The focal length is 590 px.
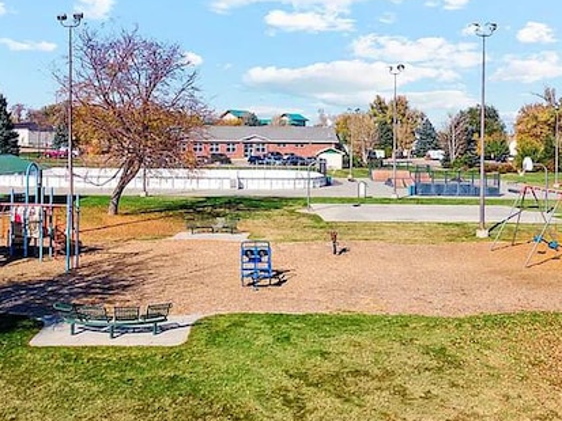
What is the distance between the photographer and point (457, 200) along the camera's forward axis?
41404mm

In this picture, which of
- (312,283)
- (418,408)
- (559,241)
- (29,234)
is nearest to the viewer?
(418,408)

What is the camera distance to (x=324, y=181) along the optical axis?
5358cm

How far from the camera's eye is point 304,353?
10805mm

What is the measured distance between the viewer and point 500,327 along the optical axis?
41.3 feet

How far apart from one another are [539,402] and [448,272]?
9.45m

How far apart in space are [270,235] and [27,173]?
10.1m

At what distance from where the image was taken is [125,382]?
935 centimetres

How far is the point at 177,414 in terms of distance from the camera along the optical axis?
325 inches

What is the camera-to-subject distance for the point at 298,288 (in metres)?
16.0

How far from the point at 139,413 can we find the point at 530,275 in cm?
1348

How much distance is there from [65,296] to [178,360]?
19.0ft

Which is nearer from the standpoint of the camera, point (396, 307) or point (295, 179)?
point (396, 307)

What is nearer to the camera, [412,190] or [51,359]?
[51,359]

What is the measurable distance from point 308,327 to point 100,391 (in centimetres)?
475

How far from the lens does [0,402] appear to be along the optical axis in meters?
8.52

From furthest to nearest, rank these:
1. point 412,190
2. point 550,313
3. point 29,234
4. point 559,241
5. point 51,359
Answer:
point 412,190, point 559,241, point 29,234, point 550,313, point 51,359

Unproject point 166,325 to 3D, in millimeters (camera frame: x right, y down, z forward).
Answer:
(-2409, 2413, 12473)

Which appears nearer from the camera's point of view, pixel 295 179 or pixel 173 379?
pixel 173 379

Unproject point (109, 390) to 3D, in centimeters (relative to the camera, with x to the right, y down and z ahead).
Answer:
(-261, 274, 904)

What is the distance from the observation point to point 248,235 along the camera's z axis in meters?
25.4

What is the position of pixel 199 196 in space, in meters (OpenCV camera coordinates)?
(-5.75, -1.01, 41.43)

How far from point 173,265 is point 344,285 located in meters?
5.76
